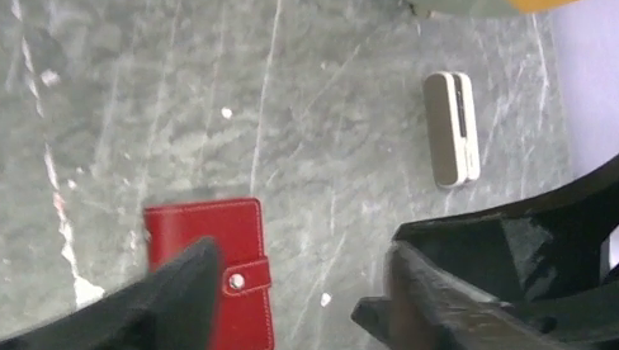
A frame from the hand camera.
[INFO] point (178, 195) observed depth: 13.8 inches
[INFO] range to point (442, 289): 4.2 inches
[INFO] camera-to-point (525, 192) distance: 24.1 inches
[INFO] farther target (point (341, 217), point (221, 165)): point (341, 217)
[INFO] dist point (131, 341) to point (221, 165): 11.3 inches
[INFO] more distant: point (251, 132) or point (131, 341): point (251, 132)
